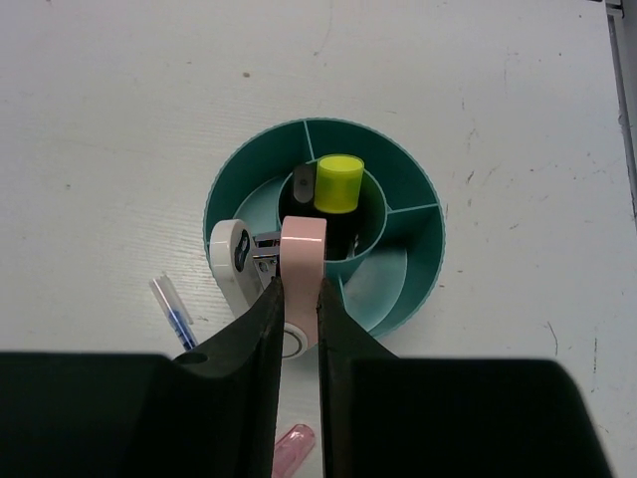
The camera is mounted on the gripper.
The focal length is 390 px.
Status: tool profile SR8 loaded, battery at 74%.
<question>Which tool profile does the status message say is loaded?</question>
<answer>The loaded tool profile is SR8.</answer>
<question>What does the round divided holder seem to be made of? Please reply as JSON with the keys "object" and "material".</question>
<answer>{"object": "round divided holder", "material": "plastic"}</answer>
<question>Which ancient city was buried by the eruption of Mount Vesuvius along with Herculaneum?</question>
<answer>Pompeii was buried by the eruption in AD 79.</answer>
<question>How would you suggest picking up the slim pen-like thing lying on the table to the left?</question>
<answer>Grip it gently across its narrow middle, since it could roll away if nudged.</answer>
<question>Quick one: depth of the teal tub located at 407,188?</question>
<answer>Around 10.8 inches.</answer>
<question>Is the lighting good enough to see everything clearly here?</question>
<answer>The tabletop is lit well enough, but the gripper fingers in front are so dark that they show almost no detail.</answer>
